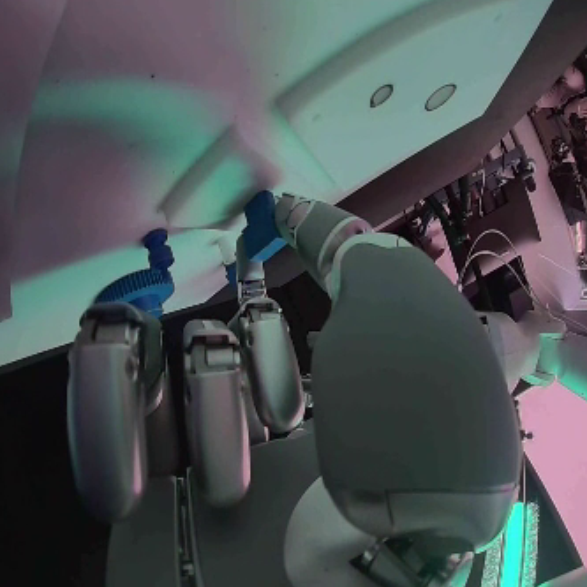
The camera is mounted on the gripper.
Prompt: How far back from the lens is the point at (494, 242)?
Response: around 38.8 in

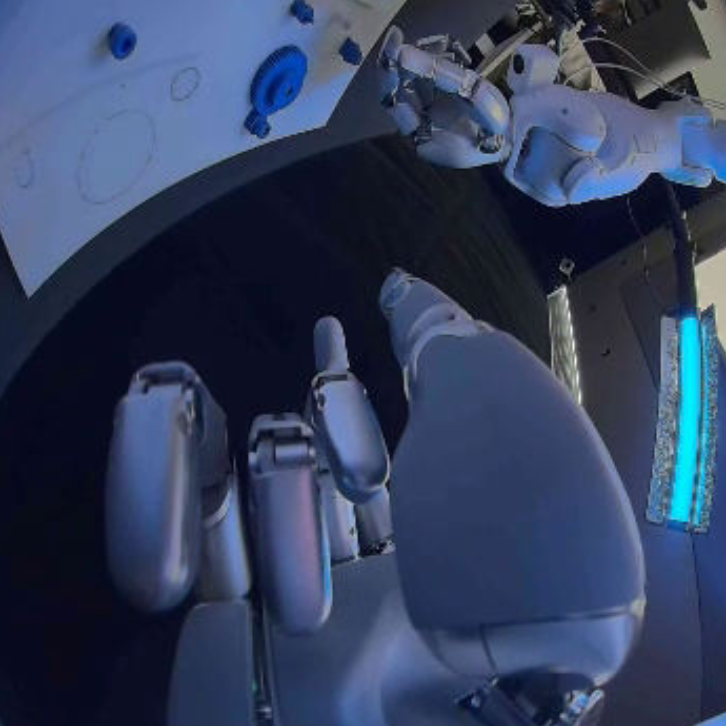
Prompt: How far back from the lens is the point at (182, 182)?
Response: around 9.6 in

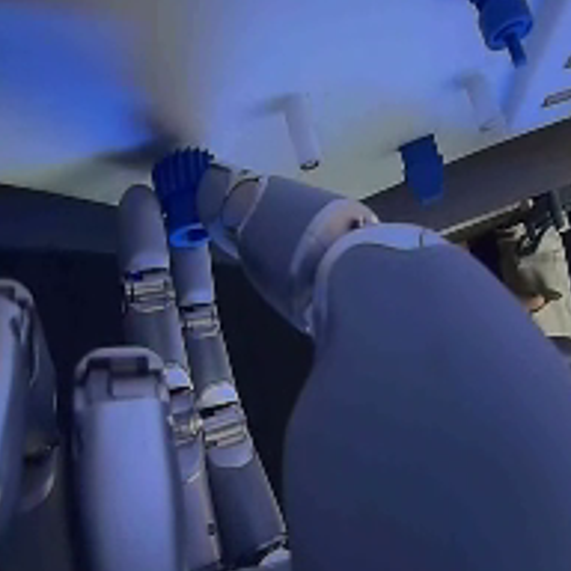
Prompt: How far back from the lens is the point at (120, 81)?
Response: around 3.5 in

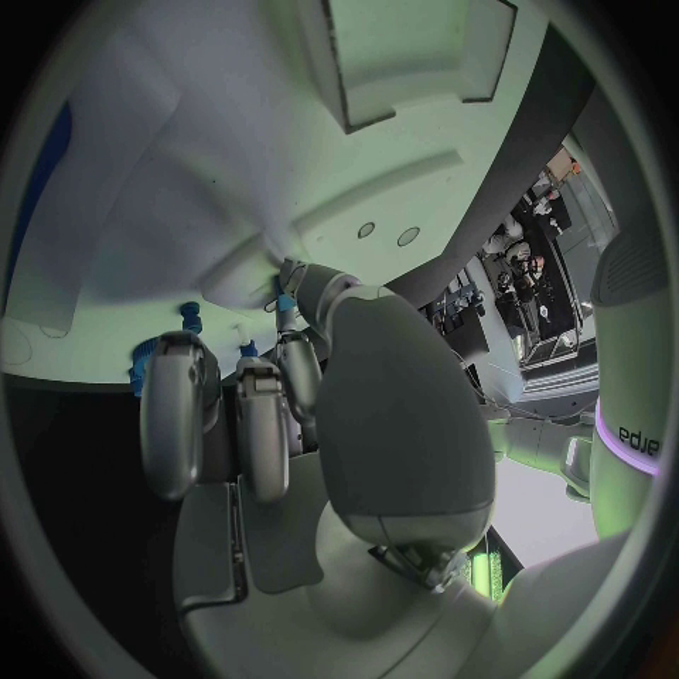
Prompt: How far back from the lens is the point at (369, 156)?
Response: around 3.0 in

